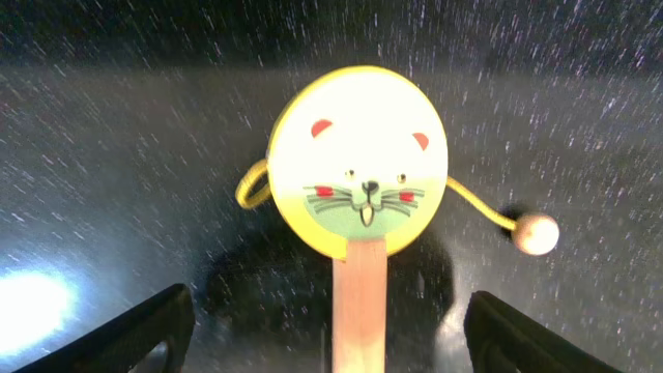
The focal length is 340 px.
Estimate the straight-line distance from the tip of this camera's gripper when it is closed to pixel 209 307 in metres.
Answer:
0.04

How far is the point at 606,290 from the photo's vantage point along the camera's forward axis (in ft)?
0.37

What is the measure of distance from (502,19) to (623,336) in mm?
113

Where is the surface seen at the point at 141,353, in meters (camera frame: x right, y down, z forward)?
(-0.039, 0.034, 0.069)

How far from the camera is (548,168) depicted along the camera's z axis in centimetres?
11.0

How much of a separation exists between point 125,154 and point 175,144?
16 millimetres

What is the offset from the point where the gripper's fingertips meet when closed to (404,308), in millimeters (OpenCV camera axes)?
(23, 7, 8)

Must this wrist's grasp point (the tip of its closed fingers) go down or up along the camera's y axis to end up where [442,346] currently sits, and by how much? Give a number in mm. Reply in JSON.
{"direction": "down", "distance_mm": 20}

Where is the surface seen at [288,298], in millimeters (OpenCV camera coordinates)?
(-13, 34, 106)

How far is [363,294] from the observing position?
8.2 centimetres

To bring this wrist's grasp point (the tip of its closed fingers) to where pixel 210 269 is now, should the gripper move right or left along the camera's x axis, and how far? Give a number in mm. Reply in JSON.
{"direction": "left", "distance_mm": 37}

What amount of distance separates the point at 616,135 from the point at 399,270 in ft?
0.28

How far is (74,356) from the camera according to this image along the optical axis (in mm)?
60

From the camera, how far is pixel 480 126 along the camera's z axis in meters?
0.11

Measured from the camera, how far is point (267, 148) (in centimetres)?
10.2

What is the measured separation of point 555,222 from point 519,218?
0.043ft

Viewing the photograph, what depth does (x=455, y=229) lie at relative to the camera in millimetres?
107

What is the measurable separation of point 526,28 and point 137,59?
0.12 m

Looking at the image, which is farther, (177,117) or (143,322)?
(177,117)

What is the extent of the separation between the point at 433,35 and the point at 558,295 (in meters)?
0.09

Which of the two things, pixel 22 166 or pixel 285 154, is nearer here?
pixel 285 154

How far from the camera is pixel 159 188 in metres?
0.10

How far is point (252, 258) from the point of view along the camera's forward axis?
0.10 m

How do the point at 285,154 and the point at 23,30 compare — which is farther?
the point at 23,30

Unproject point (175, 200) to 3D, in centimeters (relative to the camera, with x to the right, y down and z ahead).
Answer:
(-4.7, 0.3, 10.4)
